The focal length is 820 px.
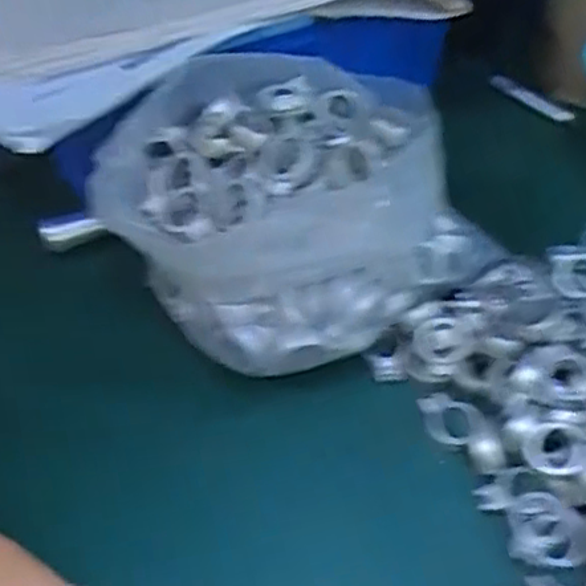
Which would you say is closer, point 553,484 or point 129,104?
point 553,484

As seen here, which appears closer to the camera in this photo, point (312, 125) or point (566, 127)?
point (312, 125)

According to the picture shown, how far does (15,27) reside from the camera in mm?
877

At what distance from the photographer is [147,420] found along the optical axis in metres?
0.50

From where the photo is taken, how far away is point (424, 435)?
1.407ft

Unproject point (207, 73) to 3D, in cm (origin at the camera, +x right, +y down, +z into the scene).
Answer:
(-4.7, -12.2, 46.3)

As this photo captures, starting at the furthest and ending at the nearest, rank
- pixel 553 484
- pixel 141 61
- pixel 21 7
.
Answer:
pixel 21 7 → pixel 141 61 → pixel 553 484

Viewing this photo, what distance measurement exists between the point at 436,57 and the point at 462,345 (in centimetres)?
22.7

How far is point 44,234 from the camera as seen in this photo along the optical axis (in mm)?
516

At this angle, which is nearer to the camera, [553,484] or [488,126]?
[553,484]

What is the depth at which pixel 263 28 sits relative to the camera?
19.89 inches

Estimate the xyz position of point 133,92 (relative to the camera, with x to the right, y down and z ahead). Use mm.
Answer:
(-88, -110, 460)

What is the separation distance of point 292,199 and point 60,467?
9.66 inches

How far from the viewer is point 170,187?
1.396 ft

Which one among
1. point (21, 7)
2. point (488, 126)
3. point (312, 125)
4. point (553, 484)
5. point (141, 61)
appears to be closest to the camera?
point (553, 484)

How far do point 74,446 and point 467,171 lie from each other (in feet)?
1.20

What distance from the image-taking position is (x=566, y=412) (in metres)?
0.38

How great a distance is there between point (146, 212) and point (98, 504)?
0.20 metres

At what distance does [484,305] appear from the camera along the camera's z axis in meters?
0.44

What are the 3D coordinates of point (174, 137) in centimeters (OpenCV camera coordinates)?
(-6.7, -8.8, 47.2)

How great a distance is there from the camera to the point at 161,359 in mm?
497

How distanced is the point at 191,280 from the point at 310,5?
20.3 centimetres

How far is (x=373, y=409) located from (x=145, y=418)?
143 mm
